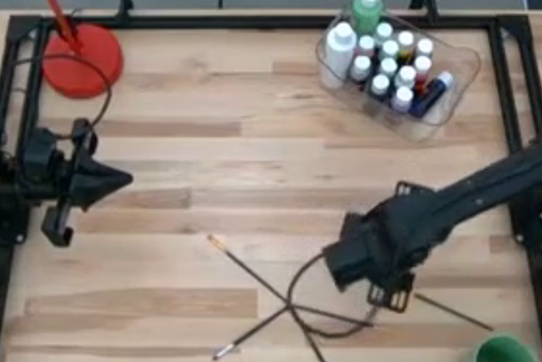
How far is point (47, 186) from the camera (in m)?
0.807
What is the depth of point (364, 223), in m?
0.766
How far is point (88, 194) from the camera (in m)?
0.840
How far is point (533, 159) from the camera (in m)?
0.651
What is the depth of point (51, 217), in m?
0.775
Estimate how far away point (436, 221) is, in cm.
68.6
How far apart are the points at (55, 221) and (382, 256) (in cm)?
40.6
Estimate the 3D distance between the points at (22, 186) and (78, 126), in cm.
10.9
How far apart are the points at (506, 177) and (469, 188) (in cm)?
4.1
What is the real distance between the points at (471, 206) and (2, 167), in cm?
58.0
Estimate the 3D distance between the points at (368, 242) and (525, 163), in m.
0.210
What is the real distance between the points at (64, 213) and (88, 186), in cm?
4.5
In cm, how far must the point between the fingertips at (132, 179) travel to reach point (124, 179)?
1.1
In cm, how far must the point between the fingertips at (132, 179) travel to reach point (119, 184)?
1.9
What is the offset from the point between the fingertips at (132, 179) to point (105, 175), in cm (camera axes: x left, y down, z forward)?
3.8, -0.5, 0.4
